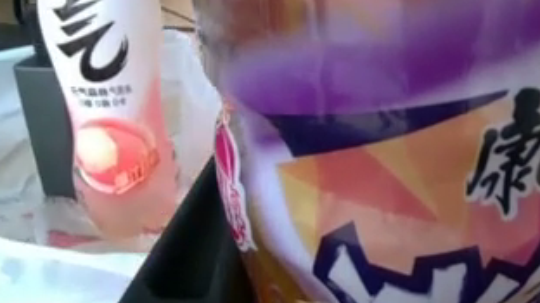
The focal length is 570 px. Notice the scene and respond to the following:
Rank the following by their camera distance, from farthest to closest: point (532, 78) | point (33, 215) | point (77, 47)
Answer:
point (33, 215) → point (77, 47) → point (532, 78)

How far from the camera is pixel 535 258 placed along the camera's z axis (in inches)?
2.66

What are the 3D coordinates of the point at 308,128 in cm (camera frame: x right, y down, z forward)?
(0.5, -0.3, 6.4)

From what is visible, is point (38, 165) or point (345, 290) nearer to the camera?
point (345, 290)

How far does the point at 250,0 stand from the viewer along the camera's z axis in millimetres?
62

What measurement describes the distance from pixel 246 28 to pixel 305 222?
0.080 feet

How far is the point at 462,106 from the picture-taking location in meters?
0.058

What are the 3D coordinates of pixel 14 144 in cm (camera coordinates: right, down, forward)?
(-20.3, -0.6, 49.6)

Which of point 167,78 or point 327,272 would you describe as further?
point 167,78

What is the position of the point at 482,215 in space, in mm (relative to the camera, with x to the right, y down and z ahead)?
(25, 7, 64)

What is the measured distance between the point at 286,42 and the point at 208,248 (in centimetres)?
4.5

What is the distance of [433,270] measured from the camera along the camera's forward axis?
0.067 m

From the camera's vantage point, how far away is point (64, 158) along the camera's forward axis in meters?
0.434

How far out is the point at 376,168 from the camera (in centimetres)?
6.3

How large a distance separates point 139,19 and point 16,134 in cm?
21.1

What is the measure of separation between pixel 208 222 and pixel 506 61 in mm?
59

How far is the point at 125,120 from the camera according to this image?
35.9 centimetres

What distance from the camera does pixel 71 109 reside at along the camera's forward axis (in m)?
0.363

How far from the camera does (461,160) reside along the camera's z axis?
0.061m

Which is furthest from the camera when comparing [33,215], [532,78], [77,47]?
[33,215]

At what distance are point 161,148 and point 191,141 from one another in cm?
6.9

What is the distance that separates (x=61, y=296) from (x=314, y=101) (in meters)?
0.280
